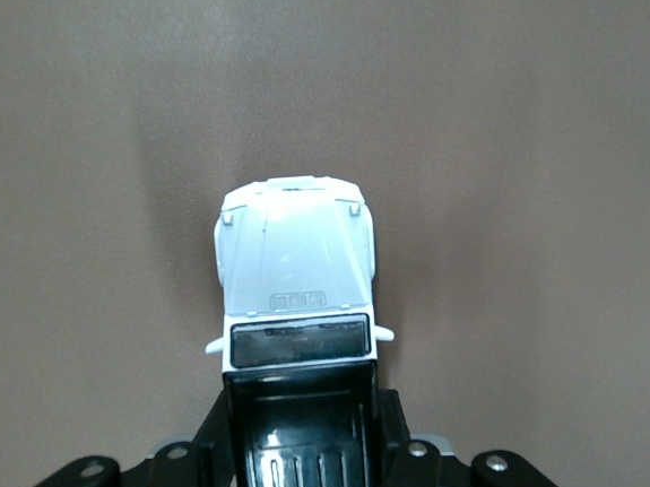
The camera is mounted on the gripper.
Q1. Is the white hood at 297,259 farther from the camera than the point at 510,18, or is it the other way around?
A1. the point at 510,18

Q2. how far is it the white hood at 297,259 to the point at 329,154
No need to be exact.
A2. 0.05 m

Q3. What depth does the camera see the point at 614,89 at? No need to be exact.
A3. 0.16 m

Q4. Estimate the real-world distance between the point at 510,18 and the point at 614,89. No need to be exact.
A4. 0.05 m

